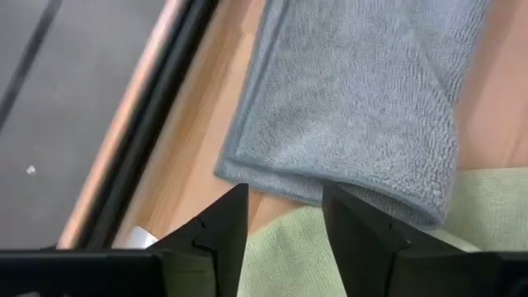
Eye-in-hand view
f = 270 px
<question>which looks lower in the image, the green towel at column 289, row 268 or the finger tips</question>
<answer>The green towel at column 289, row 268</answer>
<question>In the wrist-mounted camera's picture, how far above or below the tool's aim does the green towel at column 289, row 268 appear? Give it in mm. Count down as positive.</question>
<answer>80</answer>
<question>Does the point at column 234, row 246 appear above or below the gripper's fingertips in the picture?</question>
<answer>Below</answer>
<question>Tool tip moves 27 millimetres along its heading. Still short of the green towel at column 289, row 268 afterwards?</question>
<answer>Yes</answer>
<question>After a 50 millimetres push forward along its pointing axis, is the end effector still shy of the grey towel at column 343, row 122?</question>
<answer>Yes</answer>
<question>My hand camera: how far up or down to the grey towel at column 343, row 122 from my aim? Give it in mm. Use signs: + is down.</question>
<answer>-11</answer>
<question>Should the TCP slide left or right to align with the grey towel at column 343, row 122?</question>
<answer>right</answer>
